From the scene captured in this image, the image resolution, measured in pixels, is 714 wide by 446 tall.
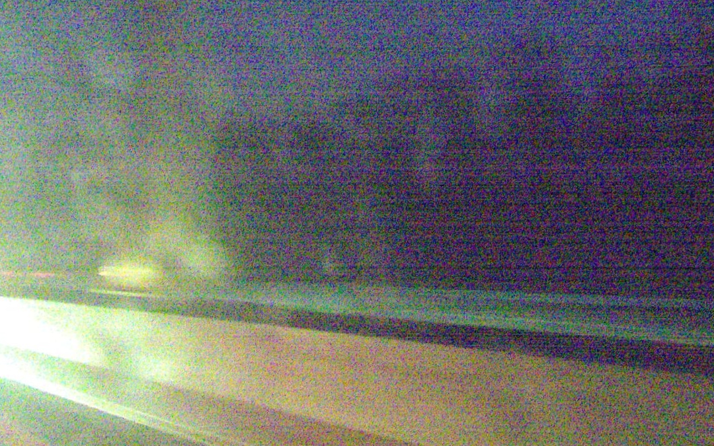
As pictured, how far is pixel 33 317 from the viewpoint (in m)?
8.29

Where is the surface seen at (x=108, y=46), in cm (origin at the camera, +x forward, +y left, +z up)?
(146, 52, 36)

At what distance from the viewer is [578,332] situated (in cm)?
515

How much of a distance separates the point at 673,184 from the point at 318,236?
2069 inches

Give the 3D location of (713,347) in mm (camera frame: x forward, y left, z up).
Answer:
(4407, -2494, -852)

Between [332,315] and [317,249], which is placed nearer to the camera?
[317,249]

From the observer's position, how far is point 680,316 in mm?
20715

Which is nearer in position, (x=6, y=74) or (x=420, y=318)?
(x=6, y=74)

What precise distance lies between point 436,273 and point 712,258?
22.7 metres

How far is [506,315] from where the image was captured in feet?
18.0

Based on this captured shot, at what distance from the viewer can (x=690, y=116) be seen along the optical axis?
4783 centimetres

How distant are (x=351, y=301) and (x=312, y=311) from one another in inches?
19.8

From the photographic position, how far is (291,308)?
22.3 feet

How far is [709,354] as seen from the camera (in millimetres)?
4370

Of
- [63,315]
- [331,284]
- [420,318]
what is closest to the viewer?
[420,318]

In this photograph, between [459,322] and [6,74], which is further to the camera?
[459,322]

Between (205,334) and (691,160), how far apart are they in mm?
39464

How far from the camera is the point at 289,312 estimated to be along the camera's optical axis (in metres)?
6.54

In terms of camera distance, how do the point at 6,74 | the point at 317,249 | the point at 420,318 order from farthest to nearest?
1. the point at 420,318
2. the point at 317,249
3. the point at 6,74

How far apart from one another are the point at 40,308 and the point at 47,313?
312mm

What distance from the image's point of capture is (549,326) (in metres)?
5.18

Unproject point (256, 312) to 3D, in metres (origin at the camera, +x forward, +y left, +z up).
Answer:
(6.87, 1.01, -0.90)

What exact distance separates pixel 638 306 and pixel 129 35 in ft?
72.6
